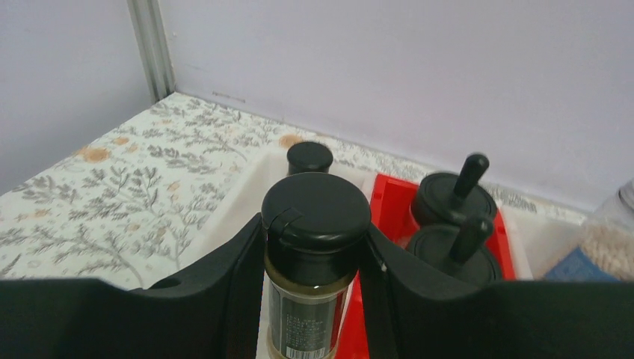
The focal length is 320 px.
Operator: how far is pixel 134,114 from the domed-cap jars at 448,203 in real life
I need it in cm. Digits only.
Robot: 51.0
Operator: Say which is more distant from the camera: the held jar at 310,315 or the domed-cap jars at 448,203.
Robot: domed-cap jars
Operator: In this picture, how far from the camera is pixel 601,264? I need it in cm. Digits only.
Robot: 23.2
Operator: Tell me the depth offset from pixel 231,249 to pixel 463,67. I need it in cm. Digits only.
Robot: 29.4
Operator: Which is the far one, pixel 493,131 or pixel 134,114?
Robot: pixel 134,114
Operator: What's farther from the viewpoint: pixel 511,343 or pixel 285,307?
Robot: pixel 285,307
